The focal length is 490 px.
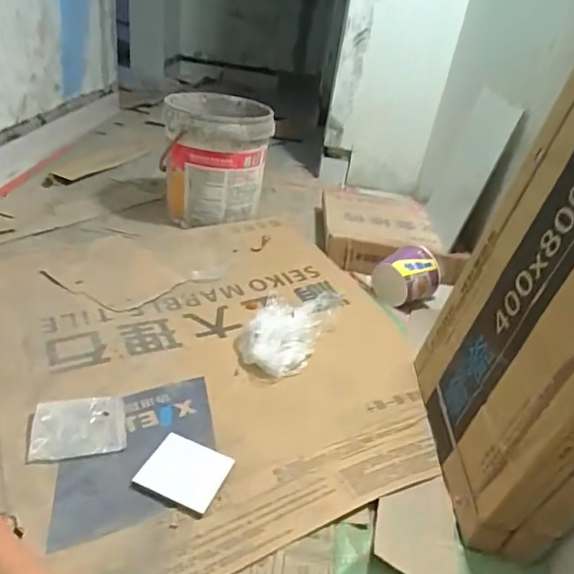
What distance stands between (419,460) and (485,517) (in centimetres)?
15.7

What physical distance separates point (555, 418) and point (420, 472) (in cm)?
26.4

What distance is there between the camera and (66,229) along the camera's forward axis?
1.352 m

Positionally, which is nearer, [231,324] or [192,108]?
[231,324]

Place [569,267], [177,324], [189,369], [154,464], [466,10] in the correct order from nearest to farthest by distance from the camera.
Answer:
1. [569,267]
2. [154,464]
3. [189,369]
4. [177,324]
5. [466,10]

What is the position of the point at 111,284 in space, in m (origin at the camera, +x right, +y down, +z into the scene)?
(-0.403, -0.005, 1.122)

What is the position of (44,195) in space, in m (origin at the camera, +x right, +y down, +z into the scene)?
(-0.737, -0.276, 1.487)

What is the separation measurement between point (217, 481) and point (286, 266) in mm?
672

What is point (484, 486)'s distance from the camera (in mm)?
689

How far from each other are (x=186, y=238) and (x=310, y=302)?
1.426ft

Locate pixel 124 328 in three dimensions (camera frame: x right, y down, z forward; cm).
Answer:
(-33.1, 8.4, 99.6)

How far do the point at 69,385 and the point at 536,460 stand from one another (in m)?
0.730

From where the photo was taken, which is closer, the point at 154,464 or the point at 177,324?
the point at 154,464

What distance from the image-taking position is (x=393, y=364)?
40.08 inches

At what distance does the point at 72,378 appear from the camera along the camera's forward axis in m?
0.867

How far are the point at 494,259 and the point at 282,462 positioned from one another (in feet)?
1.605

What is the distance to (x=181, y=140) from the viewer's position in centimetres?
131.6

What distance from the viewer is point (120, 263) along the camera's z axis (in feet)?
3.942

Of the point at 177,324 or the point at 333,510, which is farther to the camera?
the point at 177,324

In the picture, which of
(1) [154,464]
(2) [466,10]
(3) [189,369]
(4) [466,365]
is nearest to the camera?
(1) [154,464]

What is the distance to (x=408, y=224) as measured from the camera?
1.501m

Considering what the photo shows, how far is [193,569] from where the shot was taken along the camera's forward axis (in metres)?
0.610

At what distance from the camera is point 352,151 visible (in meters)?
2.025
